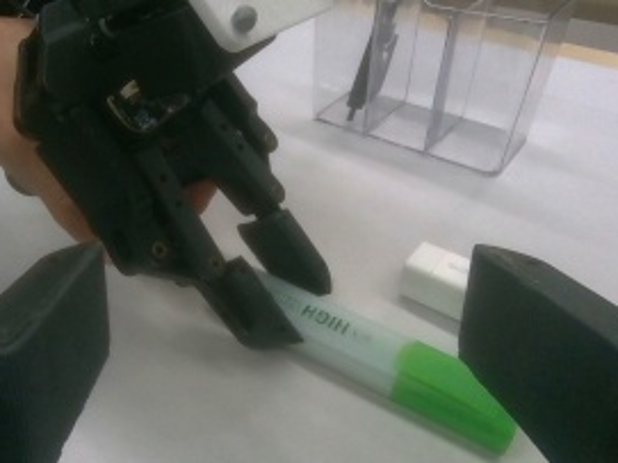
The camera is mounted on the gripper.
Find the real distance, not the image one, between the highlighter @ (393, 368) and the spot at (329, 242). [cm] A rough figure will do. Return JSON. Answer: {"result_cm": 8}
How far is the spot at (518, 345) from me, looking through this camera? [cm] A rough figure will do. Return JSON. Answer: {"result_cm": 9}
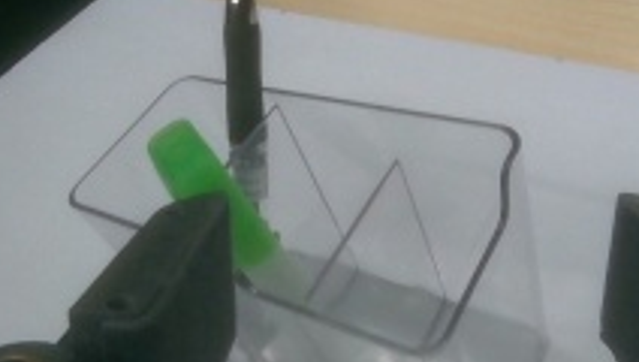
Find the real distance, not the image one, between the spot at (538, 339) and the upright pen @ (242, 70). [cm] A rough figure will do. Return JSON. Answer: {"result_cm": 13}
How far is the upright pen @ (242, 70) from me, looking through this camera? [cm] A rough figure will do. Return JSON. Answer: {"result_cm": 20}
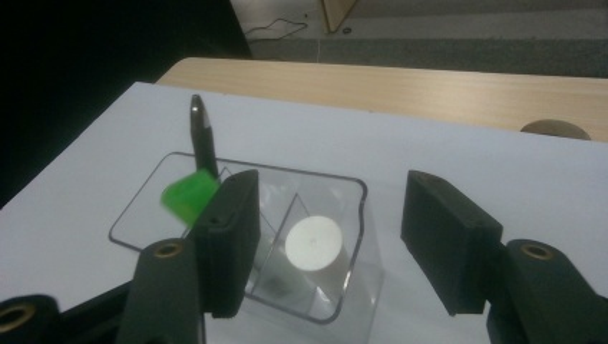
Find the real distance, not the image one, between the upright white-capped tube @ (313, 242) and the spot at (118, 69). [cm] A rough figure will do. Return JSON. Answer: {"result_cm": 130}
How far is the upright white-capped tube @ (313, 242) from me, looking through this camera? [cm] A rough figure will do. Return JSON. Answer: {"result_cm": 14}
